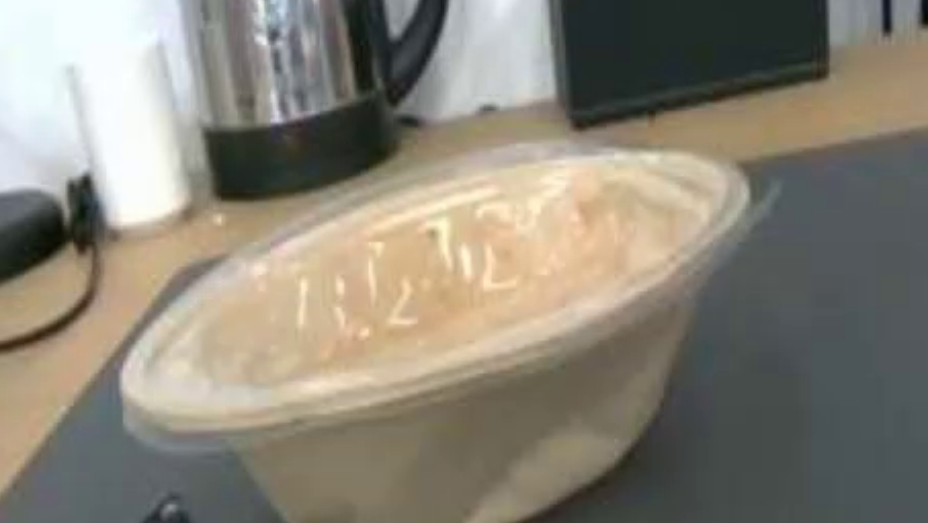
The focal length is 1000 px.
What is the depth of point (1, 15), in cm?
86.7
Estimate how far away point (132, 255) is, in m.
0.705
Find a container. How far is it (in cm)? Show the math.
Location: (486, 386)
Edges: (240, 456), (748, 202)
Apparent span = √((748 − 240)² + (456 − 202)²) = 568 px
True span ≈ 16.3 cm
Depth = focal length × true span ÷ apparent span = 1000 × 16.3 ÷ 568 = 28.7 cm
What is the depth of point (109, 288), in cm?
64.9
